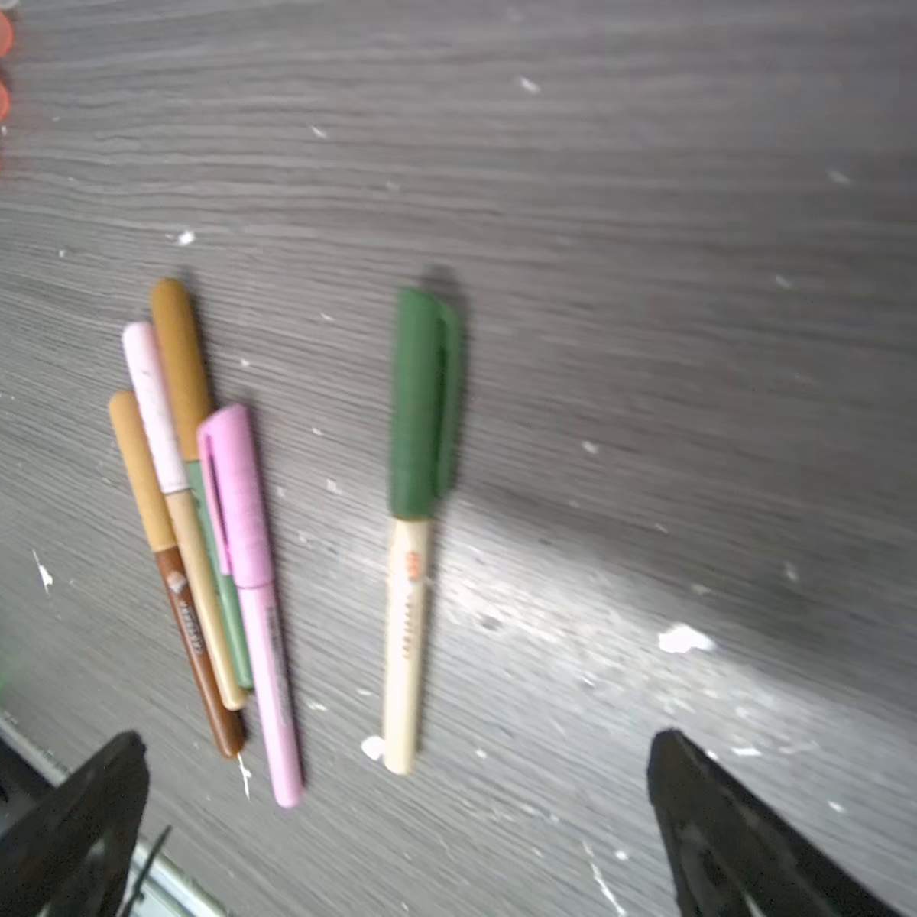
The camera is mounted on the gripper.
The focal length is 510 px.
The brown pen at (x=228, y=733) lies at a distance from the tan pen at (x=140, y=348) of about 13.9 centimetres.
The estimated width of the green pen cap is 1.8 centimetres.
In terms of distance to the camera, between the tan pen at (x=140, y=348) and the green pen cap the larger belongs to the tan pen.
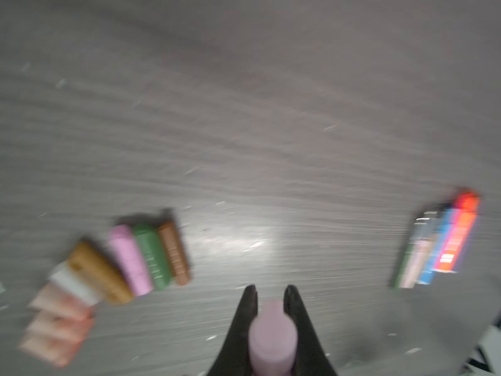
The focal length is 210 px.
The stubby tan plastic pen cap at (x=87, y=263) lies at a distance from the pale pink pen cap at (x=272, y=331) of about 16.0 centimetres.
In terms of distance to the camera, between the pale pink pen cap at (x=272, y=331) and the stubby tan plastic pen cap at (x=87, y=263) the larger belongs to the stubby tan plastic pen cap.
